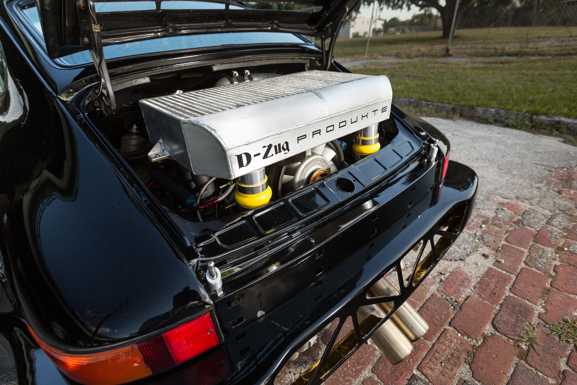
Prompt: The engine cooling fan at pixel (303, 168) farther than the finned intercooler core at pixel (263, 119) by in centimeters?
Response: It's 22.1 centimetres farther away.

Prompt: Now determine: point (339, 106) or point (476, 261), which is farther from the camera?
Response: Point (476, 261) is the more distant one.

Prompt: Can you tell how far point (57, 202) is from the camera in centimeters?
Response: About 78.9 centimetres from the camera.

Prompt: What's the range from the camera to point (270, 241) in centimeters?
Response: That's 81.8 centimetres.

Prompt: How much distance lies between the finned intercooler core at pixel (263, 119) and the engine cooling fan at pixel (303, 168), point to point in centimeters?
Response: Close to 25.9 centimetres.

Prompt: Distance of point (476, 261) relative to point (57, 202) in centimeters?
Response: My estimate is 141.8 centimetres.

